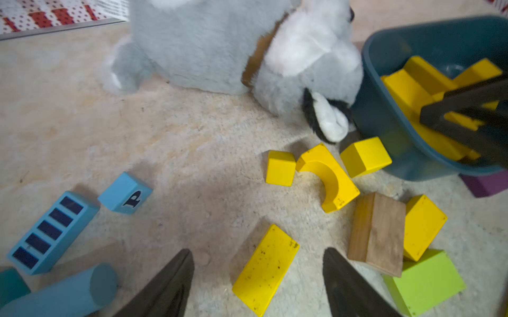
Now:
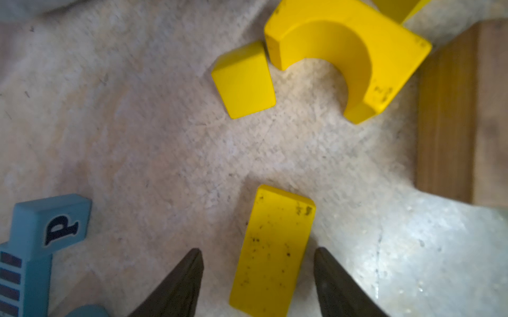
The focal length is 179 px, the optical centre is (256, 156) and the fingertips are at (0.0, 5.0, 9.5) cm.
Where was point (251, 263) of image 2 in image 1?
[256, 266]
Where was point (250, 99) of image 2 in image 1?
[280, 178]
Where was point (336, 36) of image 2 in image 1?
[327, 171]
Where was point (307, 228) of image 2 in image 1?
[292, 255]
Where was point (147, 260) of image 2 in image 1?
[174, 247]
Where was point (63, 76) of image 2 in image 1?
[174, 113]
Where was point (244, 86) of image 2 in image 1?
[280, 171]
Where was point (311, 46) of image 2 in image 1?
[315, 169]
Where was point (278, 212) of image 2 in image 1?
[280, 240]
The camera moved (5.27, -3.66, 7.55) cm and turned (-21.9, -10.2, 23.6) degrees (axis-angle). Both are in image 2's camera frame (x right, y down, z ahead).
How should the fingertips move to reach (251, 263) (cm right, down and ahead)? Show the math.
Same point in image 1: (256, 266)
Lens distortion: small
Corrected for the turn = (256, 266) rotated by (21.9, 10.2, -23.6) degrees = (312, 176)
Parallax in y = 176 − 263 = -87 px
Pixels from centre = 176 − 156 = 20 px
Depth = (focal length × move down − pixels from centre × move ahead) ÷ parallax = (179 × (-3.66) − 20 × 7.55) ÷ (-87) = (-655.14 − 151) ÷ (-87) = -806.14 ÷ (-87) = 9.3 cm
Right of the camera ≈ -0.2 cm
Down from the camera ≈ 5.2 cm
Offset = (right, down, depth) − fingertips = (-0.2, 5.2, 9.3) − (0.0, 5.0, 9.5) = (-0.2, 0.2, -0.2) cm
Is that point where the fingertips would close? yes
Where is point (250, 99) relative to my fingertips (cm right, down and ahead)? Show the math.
Same point in image 1: (280, 178)
Lens distortion: small
Corrected for the turn = (280, 178) rotated by (21.9, 10.2, -23.6) degrees = (307, 90)
Parallax in x = 307 − 250 = 57 px
Pixels from centre = 307 − 256 = 51 px
Depth = (focal length × move right − pixels from centre × move ahead) ÷ parallax = (179 × 5.27 − 51 × 7.55) ÷ 57 = (943.33 − 385.05) ÷ 57 = 558.28 ÷ 57 = 9.8 cm
Right of the camera ≈ -0.3 cm
Down from the camera ≈ -2.9 cm
Offset = (right, down, depth) − fingertips = (-0.3, -2.9, 9.8) − (0.0, 5.0, 9.5) = (-0.3, -7.9, 0.3) cm
Is that point where the fingertips would close? no
